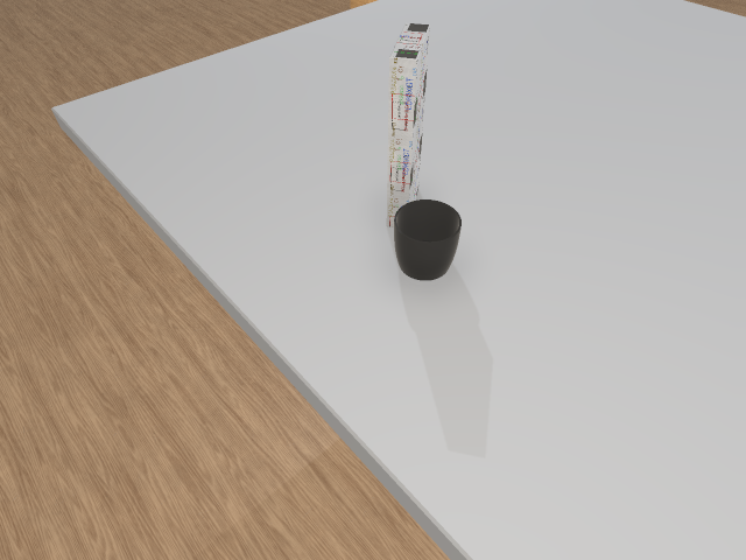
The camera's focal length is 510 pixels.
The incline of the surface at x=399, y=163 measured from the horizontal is 90 degrees.
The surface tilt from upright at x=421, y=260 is 4 degrees.
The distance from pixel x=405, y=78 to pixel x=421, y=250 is 13 cm.
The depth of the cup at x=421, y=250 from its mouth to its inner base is 4 cm.
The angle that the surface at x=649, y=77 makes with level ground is 0 degrees.
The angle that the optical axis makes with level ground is 47 degrees.
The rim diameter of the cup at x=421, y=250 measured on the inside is 5 cm.
